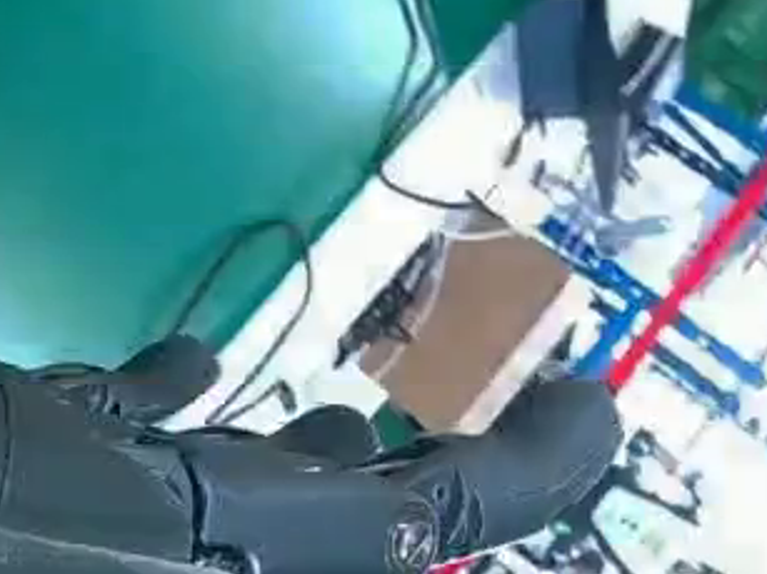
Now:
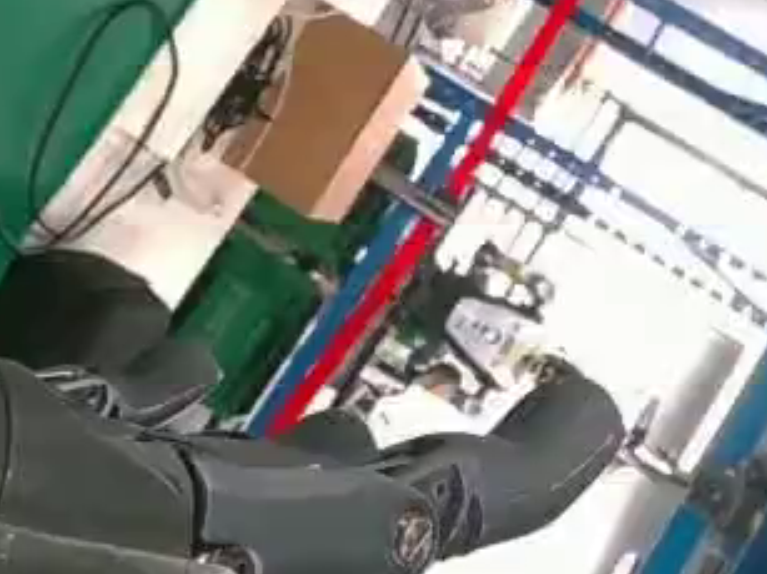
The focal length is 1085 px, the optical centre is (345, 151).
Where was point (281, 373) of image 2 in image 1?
hidden
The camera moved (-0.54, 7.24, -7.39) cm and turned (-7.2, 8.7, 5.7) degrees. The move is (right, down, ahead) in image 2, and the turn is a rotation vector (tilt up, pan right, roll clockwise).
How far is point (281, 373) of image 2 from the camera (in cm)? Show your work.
In image 1: hidden, so can't triangulate
Depth by eye ≈ 244.0 cm
